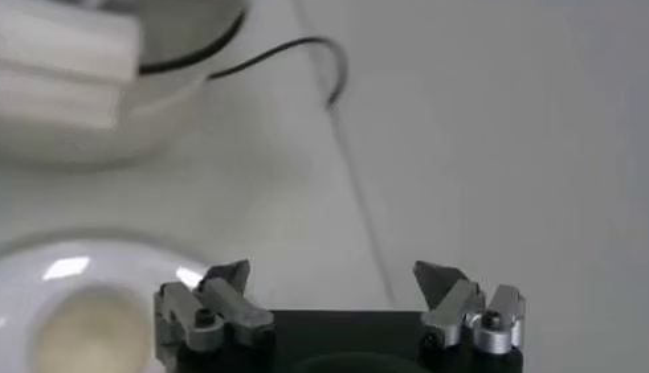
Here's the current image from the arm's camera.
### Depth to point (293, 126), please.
50.5cm

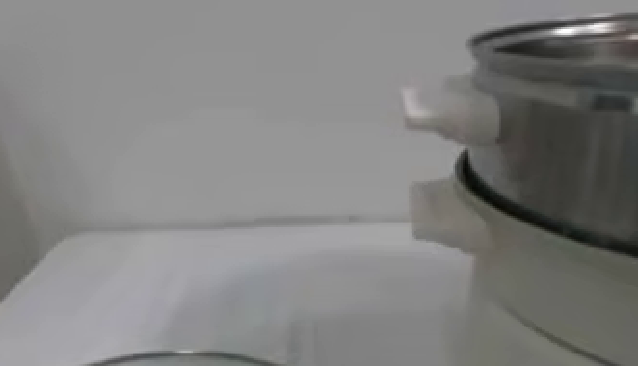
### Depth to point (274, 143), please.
69.3cm

